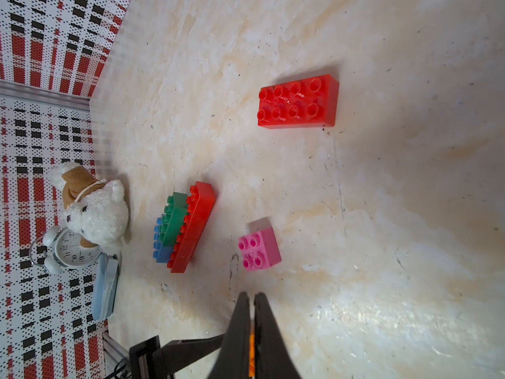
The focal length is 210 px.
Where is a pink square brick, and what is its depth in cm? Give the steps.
Position in the image: (258, 245)
Opposite edges: (242, 255), (277, 245)
Span in the image = √((277 − 242)² + (255 − 245)²) = 36 px
Physical span ≈ 3.6 cm
Distance from the camera = focal length × physical span ÷ span in the image = 210 × 3.6 ÷ 36 = 21.0 cm
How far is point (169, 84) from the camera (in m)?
0.351
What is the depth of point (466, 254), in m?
0.122
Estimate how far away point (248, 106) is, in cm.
23.4
